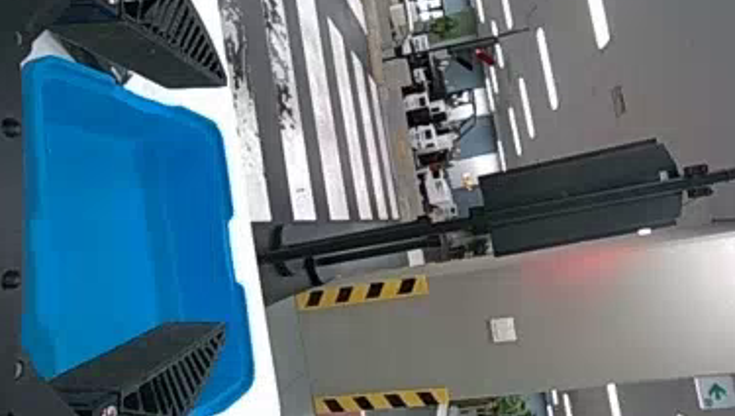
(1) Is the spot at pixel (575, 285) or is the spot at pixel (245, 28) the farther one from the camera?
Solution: spot at pixel (245, 28)
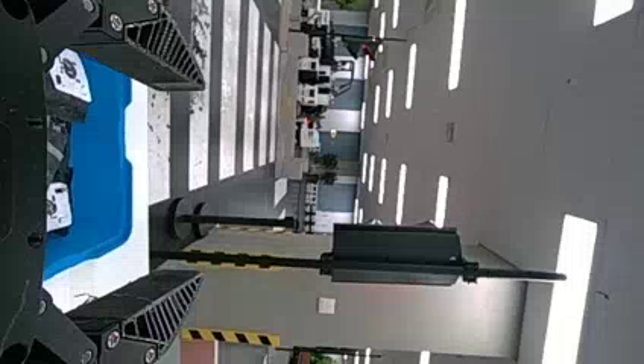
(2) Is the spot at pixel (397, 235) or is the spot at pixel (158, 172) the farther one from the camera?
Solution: spot at pixel (158, 172)
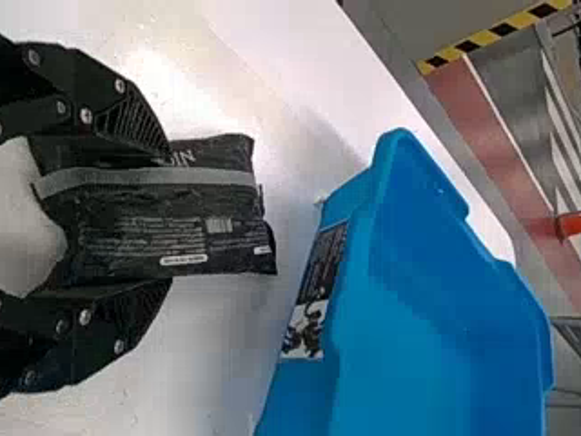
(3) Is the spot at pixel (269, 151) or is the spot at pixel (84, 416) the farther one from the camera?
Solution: spot at pixel (269, 151)
